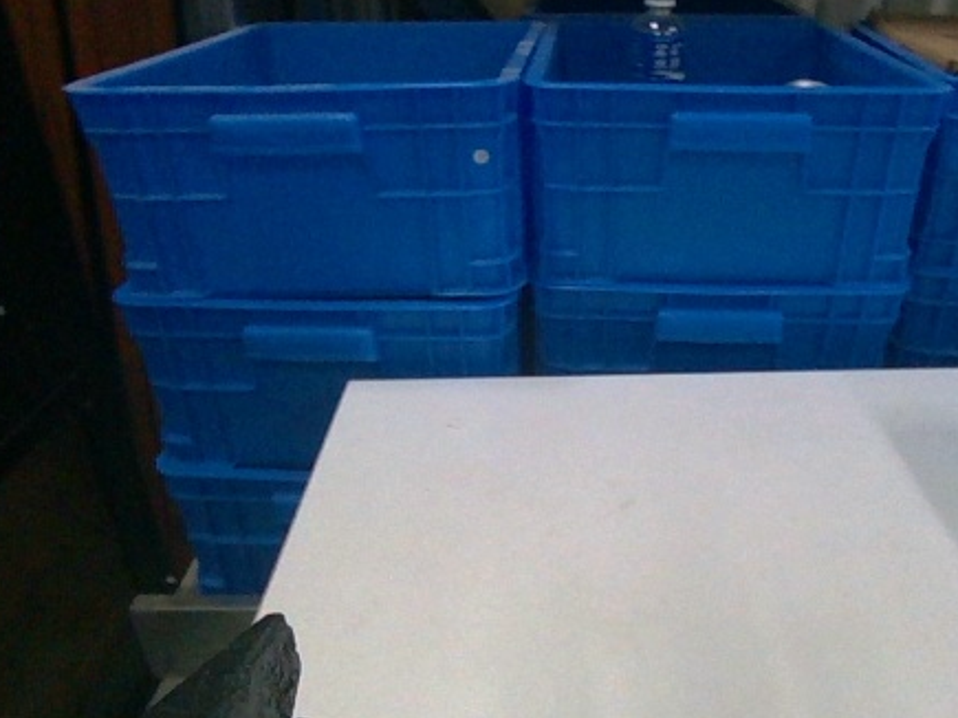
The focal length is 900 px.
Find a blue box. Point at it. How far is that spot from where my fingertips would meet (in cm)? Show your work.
Where the fingertips would meet: pixel (665, 628), depth ≈ 10.0 cm
Blue box: pixel (329, 159), depth ≈ 62.9 cm
Ahead = object depth - fingertip depth = 62.9 - 10.0 = 52.9 cm
Right of the fingertips ≈ -19.1 cm
Down from the fingertips ≈ -21.1 cm
Total distance = √(ahead² + right² + down²) = √(52.9² + (-19.1)² + (-21.1)²) = 60.1 cm
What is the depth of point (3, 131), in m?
1.017
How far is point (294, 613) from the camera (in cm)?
46.6
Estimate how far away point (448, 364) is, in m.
0.708
